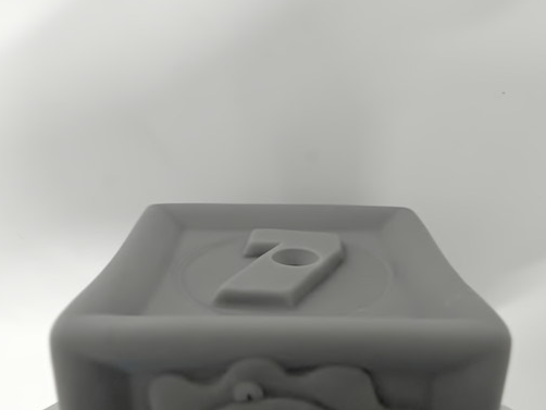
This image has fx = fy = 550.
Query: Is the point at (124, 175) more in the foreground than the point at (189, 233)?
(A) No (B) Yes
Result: (A) No
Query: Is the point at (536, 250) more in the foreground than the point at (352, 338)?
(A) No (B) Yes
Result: (A) No
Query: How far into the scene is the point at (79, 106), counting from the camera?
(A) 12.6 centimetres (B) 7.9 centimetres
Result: (A) 12.6 centimetres
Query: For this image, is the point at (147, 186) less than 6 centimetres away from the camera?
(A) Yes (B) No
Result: (B) No
